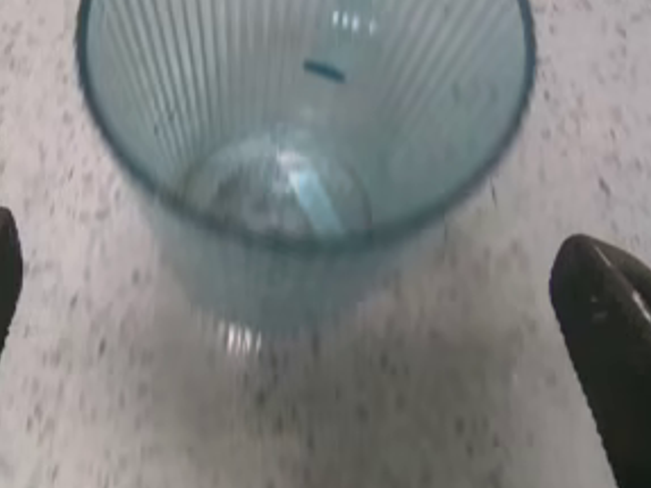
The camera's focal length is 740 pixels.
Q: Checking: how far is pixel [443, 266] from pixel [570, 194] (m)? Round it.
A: Around 0.05 m, point to point.
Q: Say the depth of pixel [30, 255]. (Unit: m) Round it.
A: About 0.22 m from the camera.
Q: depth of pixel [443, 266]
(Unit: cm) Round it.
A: About 24 cm from the camera.
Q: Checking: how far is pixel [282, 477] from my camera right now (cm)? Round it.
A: 21 cm from the camera.
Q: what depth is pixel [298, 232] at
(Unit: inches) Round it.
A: It's roughly 9 in from the lens.
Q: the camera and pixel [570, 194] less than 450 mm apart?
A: Yes.
